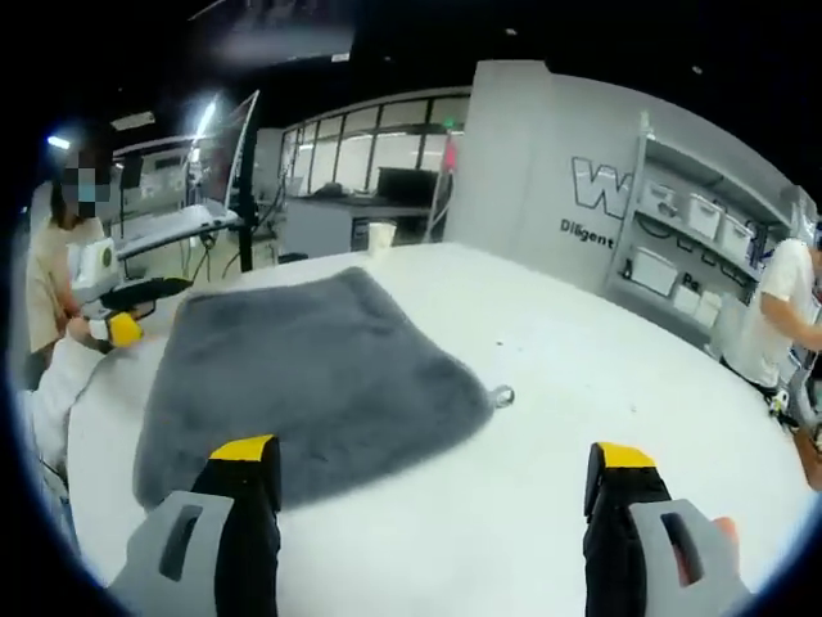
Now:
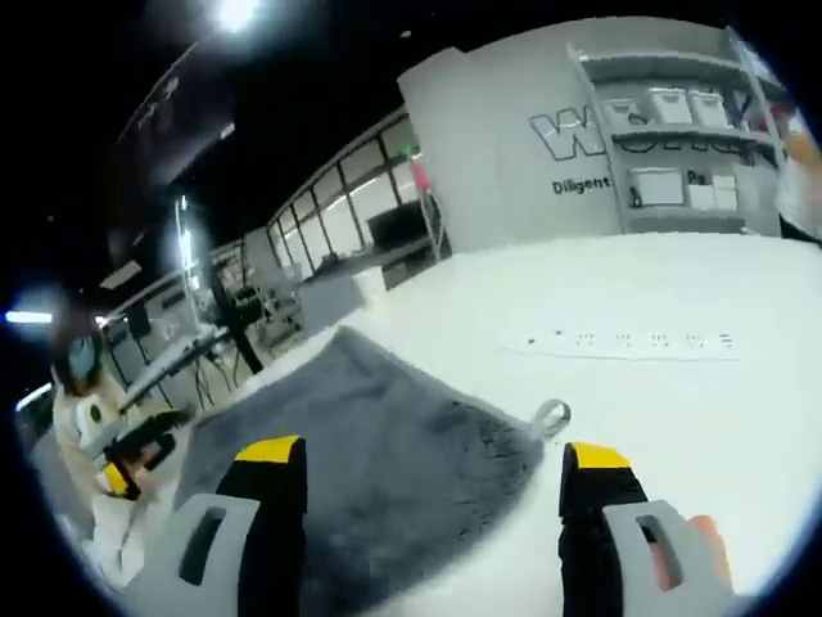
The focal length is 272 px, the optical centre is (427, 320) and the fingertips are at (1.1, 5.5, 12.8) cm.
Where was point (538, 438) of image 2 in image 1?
[491, 405]
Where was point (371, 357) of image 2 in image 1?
[383, 304]
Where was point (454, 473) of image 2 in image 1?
[433, 409]
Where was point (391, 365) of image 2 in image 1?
[398, 316]
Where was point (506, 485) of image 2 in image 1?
[467, 425]
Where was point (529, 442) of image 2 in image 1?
[487, 406]
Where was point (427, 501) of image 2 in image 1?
[408, 422]
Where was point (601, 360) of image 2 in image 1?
[546, 379]
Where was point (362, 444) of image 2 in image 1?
[364, 367]
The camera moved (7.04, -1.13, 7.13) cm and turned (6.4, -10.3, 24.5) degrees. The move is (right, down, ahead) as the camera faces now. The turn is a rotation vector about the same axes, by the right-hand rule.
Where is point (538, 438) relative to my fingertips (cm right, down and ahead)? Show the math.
Match in image 1: (491, 405)
Lens distortion: too large to triangulate
Depth by eye ≈ 16.0 cm
Right of the camera ≈ 7.5 cm
Down from the camera ≈ 7.9 cm
From the fingertips = (right, down, depth) − fingertips = (7.5, 7.9, 16.0) − (1.1, 5.5, 12.8) = (6.4, 2.4, 3.2) cm
Between the fingers? no
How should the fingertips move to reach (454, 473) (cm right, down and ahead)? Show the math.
Match in image 1: (433, 409)
Lens distortion: noticeable, but triangulation still works here
With the camera's turn undone = (433, 409) rotated by (-6.4, 10.3, -24.5) degrees = (529, 425)
Parallax in x = 529 − 454 = 75 px
Pixels from centre = 529 − 427 = 102 px
Depth = (focal length × move right − pixels from centre × move ahead) ÷ parallax = (272 × 7.04 − 102 × 7.13) ÷ 75 = (1914.88 − 727.26) ÷ 75 = 1187.62 ÷ 75 = 15.8 cm
Right of the camera ≈ 1.8 cm
Down from the camera ≈ 10.1 cm
From the fingertips = (right, down, depth) − fingertips = (1.8, 10.1, 15.8) − (1.1, 5.5, 12.8) = (0.7, 4.6, 3.0) cm
Between the fingers? no
